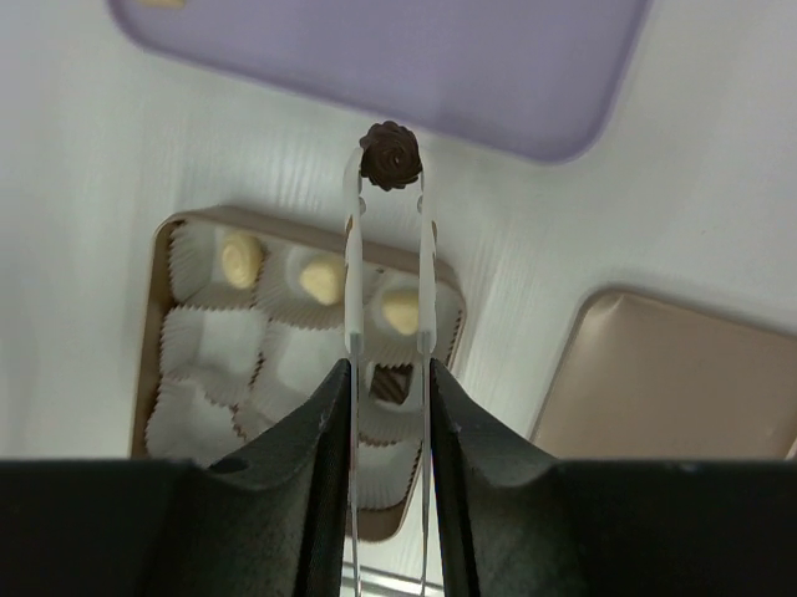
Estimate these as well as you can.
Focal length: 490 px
> If a grayscale depth render shows close things white and distant things black, which would be whiter, the dark brown chocolate at (x=391, y=164) or the paper cup at (x=386, y=469)?
the dark brown chocolate
> Would the dark brown chocolate at (x=391, y=164) have a bigger row number than the paper cup at (x=386, y=469) in an image array where row 0 is the top?
no
